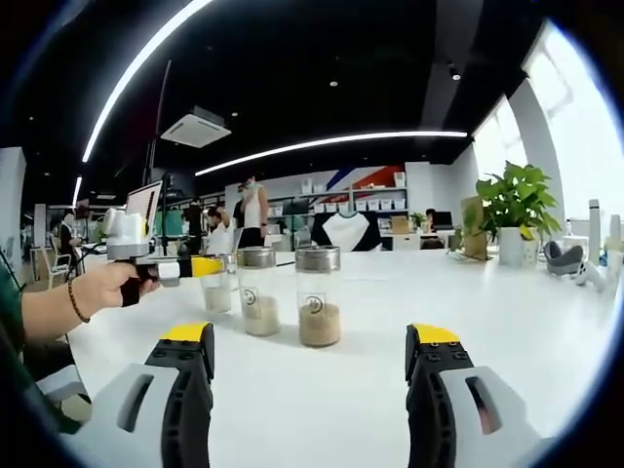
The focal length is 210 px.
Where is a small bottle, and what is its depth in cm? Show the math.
Position in the image: (317, 263)
Edge pixels: (298, 296), (338, 296)
Size in pixels = 338 − 298 = 40 px
Actual size ≈ 4.6 cm
Distance = focal length × actual size ÷ size in pixels = 210 × 4.6 ÷ 40 = 24.1 cm
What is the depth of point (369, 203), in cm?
474.7
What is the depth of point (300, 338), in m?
0.242
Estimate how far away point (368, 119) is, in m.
3.004
